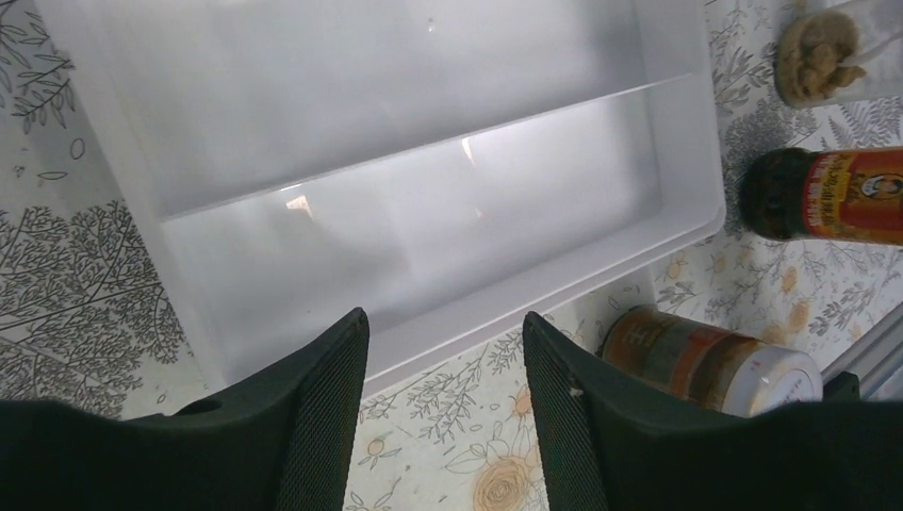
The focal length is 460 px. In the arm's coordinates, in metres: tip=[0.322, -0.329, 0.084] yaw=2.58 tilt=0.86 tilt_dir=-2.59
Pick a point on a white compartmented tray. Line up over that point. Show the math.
White compartmented tray: at (427, 160)
Where the gripper would land: (375, 282)
Error right in the picture ≈ 0.026 m
Error up in the picture ≈ 0.058 m
Picture right, in the arm's axes = (cos(yaw), sin(yaw)) = (cos(2.58), sin(2.58)) = (-0.846, 0.533)
Picture up, in the arm's axes = (-sin(yaw), cos(yaw)) = (-0.533, -0.846)
Move = error right × picture right + error up × picture up = 0.026 × (-0.846, 0.533) + 0.058 × (-0.533, -0.846) = (-0.053, -0.035) m
Goal = tip + move = (0.322, -0.329) + (-0.053, -0.035) = (0.269, -0.364) m
Length of the move = √((-0.053)² + (-0.035)²) = 0.064 m
Lined up before moving (within 0.02 m)? 0.064 ≥ 0.02, so no
